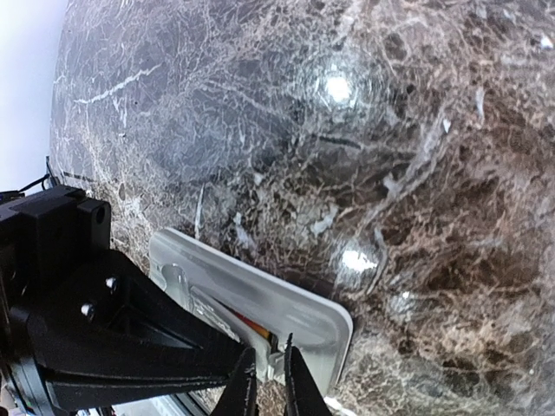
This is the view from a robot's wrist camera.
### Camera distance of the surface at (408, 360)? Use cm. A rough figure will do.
10 cm

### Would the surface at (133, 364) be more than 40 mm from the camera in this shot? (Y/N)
Y

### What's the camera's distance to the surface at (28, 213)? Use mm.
79 mm

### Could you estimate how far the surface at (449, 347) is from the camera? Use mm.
85 mm

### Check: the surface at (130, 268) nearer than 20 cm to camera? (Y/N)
Y

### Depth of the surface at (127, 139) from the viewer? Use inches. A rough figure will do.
9 in

